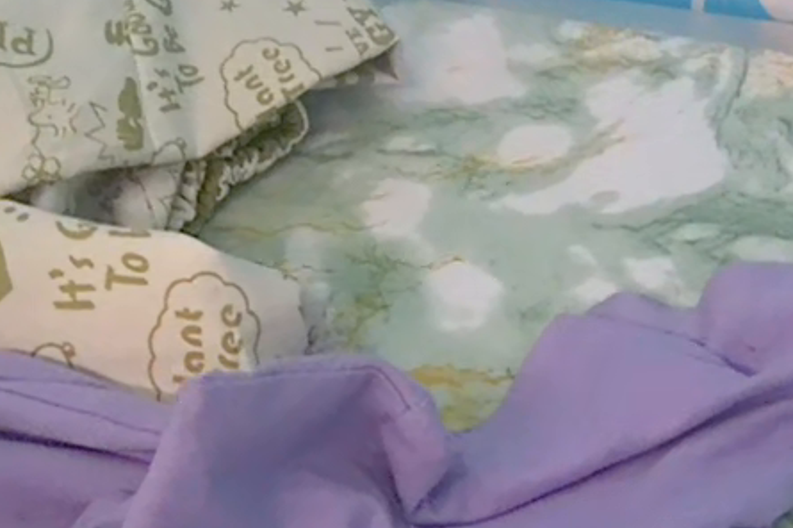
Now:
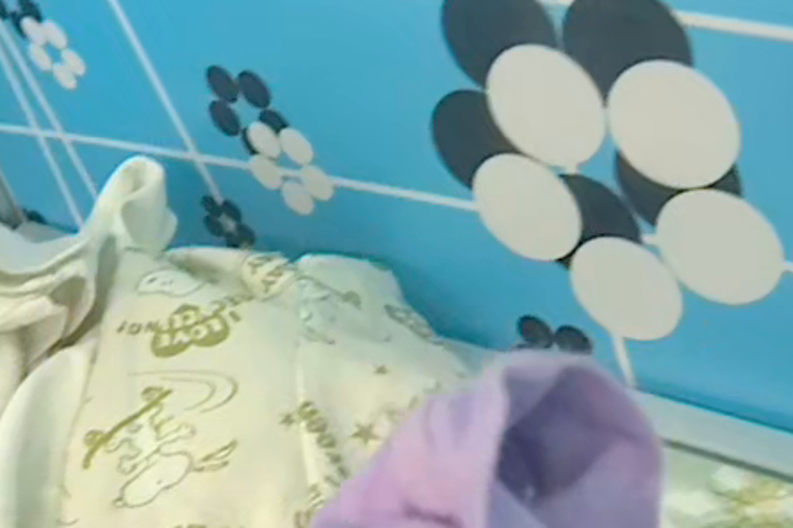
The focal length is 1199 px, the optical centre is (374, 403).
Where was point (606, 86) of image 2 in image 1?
out of view
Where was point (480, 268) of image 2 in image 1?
out of view
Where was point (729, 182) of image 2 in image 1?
out of view
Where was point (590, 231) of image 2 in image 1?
out of view
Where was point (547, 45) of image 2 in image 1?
out of view
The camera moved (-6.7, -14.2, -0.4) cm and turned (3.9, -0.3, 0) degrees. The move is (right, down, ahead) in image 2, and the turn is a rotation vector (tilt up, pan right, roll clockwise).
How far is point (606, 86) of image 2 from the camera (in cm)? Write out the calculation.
In image 1: out of view, so can't triangulate
Depth: about 48.0 cm
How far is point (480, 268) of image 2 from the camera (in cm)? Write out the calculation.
In image 1: out of view, so can't triangulate
Depth: about 59.8 cm
